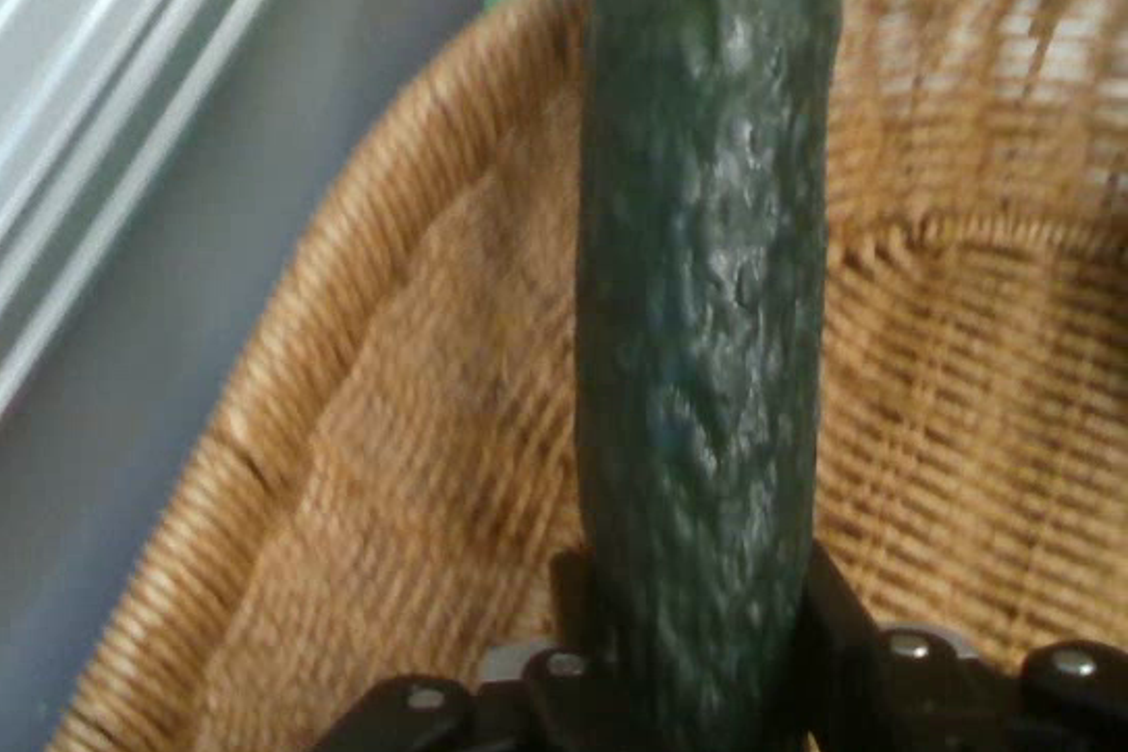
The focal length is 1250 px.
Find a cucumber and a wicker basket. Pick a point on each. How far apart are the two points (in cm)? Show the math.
Cucumber: at (715, 7), depth ≈ 14.8 cm
Wicker basket: at (368, 516), depth ≈ 23.0 cm
Offset in the image plane ≈ 8.2 cm
Depth offset = 23.0 − 14.8 = 8.2 cm
Straight-line distance = √(offset in the image plane² + depth offset²) = √(8.2² + 8.2²) = 11.6 cm
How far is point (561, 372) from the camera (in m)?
0.253
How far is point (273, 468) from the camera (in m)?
0.209
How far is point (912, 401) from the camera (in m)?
0.253
